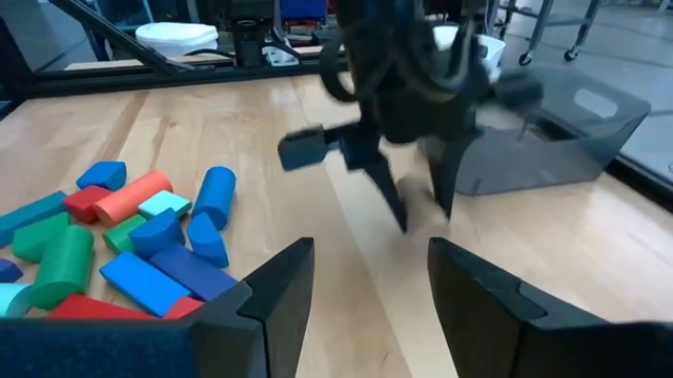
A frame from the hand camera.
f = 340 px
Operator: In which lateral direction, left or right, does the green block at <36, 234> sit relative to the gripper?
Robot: The green block at <36, 234>? left.
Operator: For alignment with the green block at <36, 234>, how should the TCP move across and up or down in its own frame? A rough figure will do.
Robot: Aligning the claw with the green block at <36, 234> in the gripper frame takes 25 centimeters to the left and 7 centimeters down.
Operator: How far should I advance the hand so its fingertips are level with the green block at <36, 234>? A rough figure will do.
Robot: Estimated 15 centimeters.
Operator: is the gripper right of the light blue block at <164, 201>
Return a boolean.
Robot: True
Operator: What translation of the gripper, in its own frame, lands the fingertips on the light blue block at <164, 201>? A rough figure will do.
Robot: Move the gripper 17 centimeters to the left, 6 centimeters down and 19 centimeters forward.
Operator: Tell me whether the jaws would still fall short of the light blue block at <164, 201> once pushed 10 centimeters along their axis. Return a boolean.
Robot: True
